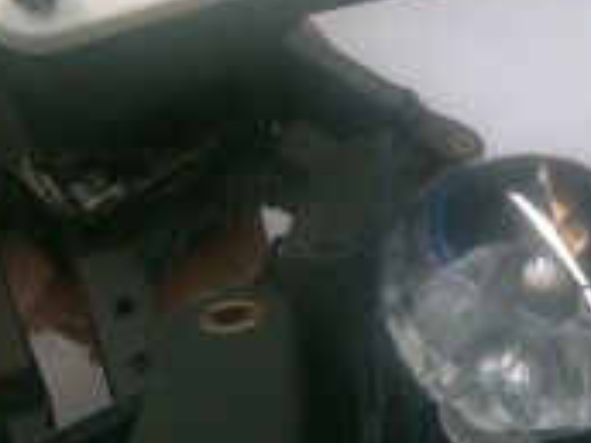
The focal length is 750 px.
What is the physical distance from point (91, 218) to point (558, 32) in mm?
360

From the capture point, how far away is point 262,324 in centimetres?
7.3

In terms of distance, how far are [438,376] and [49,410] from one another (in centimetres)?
6.6

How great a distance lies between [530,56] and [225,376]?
1.240ft

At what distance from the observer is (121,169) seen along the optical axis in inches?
5.29

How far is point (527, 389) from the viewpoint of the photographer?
7.8cm

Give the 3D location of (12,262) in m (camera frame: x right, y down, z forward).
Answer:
(-0.049, 0.007, 0.149)

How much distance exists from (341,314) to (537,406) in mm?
23

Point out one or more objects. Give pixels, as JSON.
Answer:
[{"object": "clear faceted knob", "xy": [530, 293]}]

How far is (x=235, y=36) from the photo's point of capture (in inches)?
5.42

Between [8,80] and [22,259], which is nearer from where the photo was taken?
[8,80]

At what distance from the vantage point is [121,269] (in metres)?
0.13

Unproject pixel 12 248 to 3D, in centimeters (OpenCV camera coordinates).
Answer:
(-4.9, 0.5, 14.8)

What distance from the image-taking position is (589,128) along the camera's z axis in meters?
0.34

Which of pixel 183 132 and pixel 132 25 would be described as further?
pixel 183 132

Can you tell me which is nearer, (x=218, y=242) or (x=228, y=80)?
(x=228, y=80)

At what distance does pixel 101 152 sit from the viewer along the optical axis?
13.5 centimetres

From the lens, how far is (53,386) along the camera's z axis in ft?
0.93
